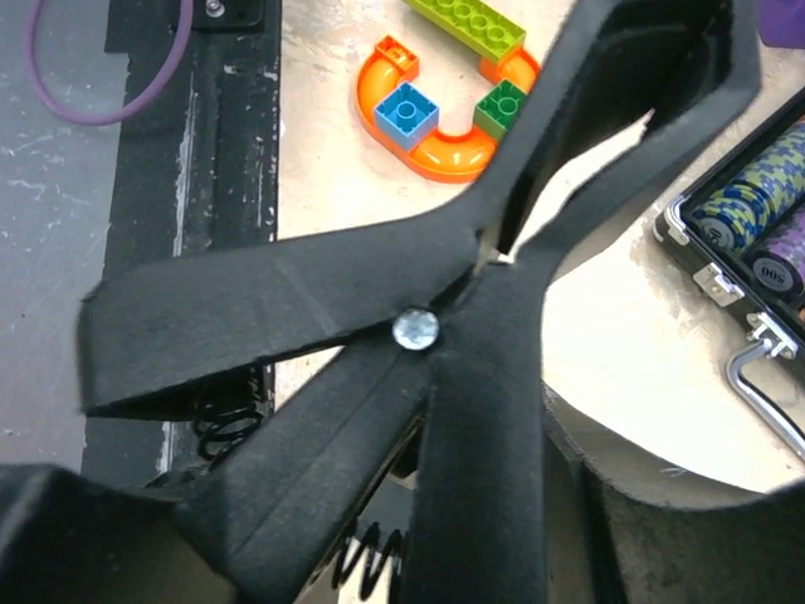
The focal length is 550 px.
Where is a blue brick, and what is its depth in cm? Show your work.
Location: (406, 113)
Endpoints: (385, 98), (427, 134)
Span in the image = √((427 − 385)² + (134 − 98)²) = 55 px
Actual span ≈ 3.7 cm
Distance from the camera = focal length × actual span ÷ span in the image = 550 × 3.7 ÷ 55 = 37.0 cm
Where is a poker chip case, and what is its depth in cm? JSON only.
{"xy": [736, 204], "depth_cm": 34.1}
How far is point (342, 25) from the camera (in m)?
0.423
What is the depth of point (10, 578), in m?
0.033
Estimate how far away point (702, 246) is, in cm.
34.2
